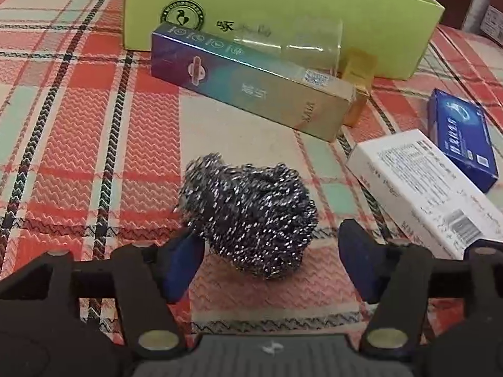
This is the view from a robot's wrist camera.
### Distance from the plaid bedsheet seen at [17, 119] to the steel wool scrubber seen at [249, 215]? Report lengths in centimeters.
Approximately 17.3 centimeters.

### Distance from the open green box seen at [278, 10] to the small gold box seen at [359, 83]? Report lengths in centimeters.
Approximately 8.7 centimeters.

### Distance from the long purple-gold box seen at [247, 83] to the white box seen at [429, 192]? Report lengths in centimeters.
Approximately 13.7 centimeters.

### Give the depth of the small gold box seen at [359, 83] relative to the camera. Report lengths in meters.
0.276 meters.

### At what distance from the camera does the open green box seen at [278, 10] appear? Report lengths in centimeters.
Somewhere near 29.7 centimeters.

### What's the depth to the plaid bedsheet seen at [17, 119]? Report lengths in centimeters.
20.9 centimeters or so.

